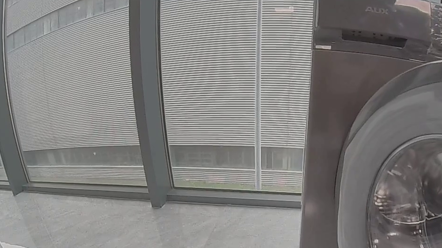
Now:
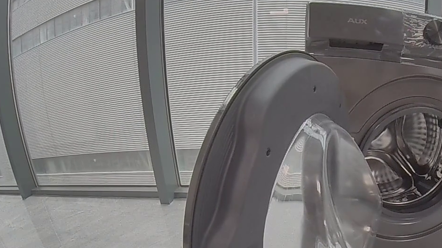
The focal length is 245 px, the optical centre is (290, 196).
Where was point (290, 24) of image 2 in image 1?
[296, 22]
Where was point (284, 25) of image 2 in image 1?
[290, 23]
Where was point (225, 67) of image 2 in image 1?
[226, 65]
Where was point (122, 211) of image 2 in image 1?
[113, 213]
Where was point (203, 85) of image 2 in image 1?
[202, 82]
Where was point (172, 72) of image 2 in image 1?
[170, 68]
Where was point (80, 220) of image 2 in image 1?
[69, 221]
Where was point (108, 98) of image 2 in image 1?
[103, 93]
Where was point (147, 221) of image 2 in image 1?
[137, 225]
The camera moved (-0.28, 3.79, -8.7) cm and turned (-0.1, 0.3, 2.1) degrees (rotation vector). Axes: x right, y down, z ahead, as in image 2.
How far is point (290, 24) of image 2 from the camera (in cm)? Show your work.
In image 1: (296, 22)
Lens distortion: too large to triangulate
Estimated depth ≈ 106.0 cm
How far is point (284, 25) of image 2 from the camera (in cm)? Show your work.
In image 1: (290, 23)
Lens distortion: too large to triangulate
Estimated depth ≈ 106.4 cm
